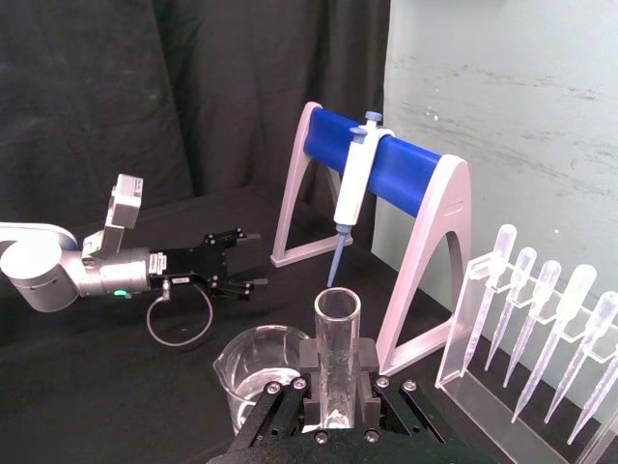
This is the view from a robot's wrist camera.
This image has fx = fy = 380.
Depth to the spot at column 105, row 343, please. Answer: about 53 cm
Please compute the straight-line distance between the spot at column 257, row 362 and the spot at column 76, row 139. Answer: about 61 cm
Say whether the spot at column 257, row 362 is located less than 60 cm from the camera that shot this. Write 1 for yes and 0 for no. Answer: 1
